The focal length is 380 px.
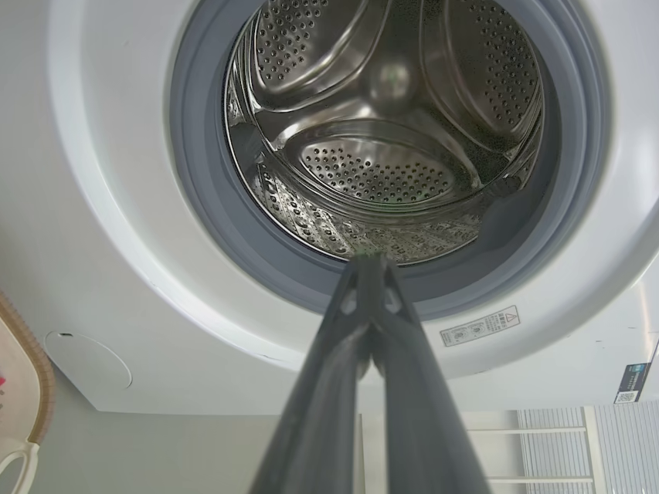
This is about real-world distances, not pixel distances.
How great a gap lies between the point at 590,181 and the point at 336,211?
0.52 meters

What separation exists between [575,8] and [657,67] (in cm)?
7.1

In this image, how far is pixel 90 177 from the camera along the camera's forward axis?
1.167 feet

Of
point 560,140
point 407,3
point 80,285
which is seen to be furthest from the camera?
point 407,3

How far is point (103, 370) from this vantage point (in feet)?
1.67

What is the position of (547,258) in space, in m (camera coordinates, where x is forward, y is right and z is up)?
(0.326, 0.197, -0.010)

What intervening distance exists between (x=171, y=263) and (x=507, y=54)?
548mm

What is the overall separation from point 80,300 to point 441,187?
0.58 meters

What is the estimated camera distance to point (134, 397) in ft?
1.75

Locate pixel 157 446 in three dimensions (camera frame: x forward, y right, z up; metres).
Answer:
(0.717, -0.303, -0.356)

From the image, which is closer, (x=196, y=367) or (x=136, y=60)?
(x=136, y=60)

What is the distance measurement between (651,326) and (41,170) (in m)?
0.57

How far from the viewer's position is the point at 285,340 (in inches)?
17.41

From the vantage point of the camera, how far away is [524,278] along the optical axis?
0.34 m

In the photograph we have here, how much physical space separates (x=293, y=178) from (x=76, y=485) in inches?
22.70

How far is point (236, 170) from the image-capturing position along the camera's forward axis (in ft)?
1.34

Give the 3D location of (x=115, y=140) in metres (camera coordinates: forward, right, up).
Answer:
(0.345, -0.181, 0.090)

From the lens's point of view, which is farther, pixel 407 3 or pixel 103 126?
pixel 407 3

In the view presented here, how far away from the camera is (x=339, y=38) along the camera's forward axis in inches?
24.08

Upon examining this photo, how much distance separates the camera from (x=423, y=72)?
23.79 inches

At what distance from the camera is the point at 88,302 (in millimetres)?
438

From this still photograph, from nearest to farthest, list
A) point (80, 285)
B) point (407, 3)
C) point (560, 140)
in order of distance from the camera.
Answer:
point (560, 140), point (80, 285), point (407, 3)

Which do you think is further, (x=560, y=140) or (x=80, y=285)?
(x=80, y=285)
